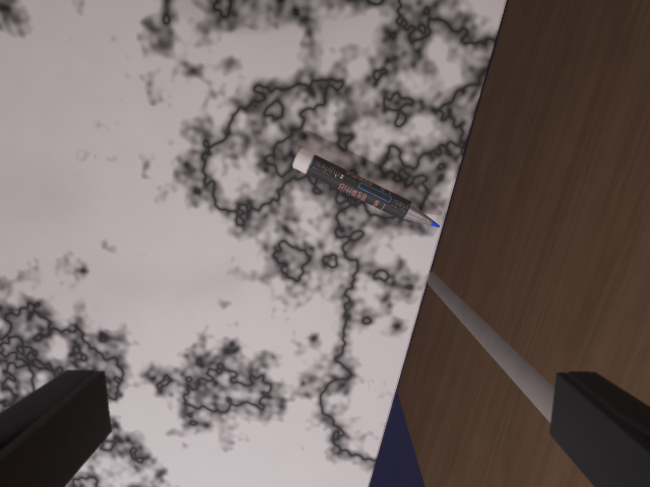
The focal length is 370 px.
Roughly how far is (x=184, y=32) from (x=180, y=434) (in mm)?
314

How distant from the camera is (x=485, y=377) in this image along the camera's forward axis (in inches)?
26.91

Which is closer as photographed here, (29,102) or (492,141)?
(29,102)

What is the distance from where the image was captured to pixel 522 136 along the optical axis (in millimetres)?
752

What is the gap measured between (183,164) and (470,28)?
0.733 feet

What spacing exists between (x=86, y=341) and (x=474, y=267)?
2.468 ft

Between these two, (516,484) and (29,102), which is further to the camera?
(516,484)

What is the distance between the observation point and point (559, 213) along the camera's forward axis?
1.897 feet

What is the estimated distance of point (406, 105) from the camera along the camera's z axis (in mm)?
265

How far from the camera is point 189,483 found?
0.32 metres

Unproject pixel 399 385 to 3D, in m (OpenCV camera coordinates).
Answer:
(0.239, 0.454, 1.199)

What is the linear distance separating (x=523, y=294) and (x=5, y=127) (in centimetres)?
68.7

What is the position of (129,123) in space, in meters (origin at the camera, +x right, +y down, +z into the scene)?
(-0.142, -0.087, 0.272)

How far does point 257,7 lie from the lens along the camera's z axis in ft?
0.84

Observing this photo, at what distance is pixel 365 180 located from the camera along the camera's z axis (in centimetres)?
26.4

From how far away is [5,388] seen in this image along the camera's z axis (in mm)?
311

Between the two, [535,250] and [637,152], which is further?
[535,250]
